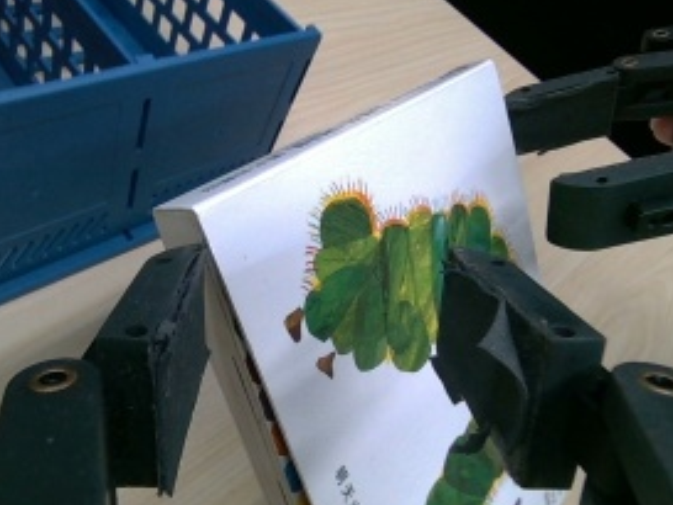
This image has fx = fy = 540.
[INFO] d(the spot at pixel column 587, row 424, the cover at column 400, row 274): 7.2 cm
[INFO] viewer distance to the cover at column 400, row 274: 14.1 cm
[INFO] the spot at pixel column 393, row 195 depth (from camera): 13.2 cm
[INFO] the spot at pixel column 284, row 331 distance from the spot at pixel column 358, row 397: 3.1 cm
